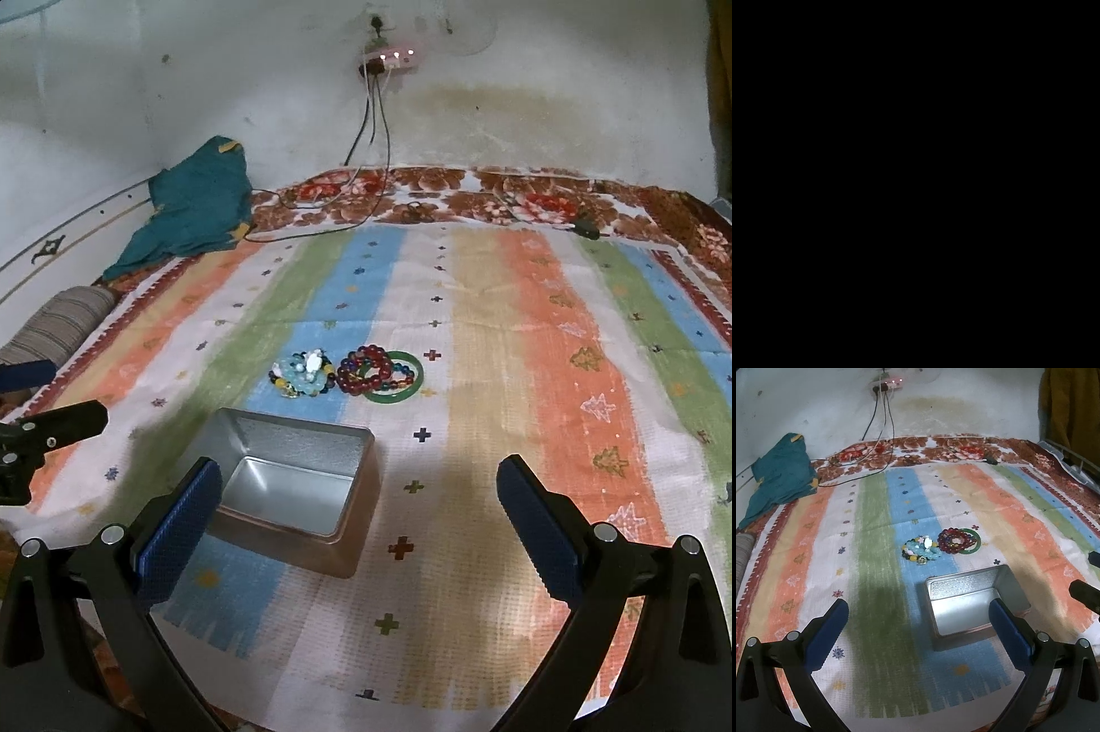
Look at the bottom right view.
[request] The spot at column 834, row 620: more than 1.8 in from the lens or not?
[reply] Yes
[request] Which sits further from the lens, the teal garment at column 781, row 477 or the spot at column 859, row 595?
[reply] teal garment at column 781, row 477
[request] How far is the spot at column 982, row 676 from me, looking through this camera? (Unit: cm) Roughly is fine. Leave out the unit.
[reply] 18
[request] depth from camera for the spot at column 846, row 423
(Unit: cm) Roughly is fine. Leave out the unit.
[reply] 73
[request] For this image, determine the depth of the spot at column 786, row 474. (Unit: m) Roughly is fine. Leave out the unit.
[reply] 0.60
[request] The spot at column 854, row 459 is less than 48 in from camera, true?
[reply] Yes
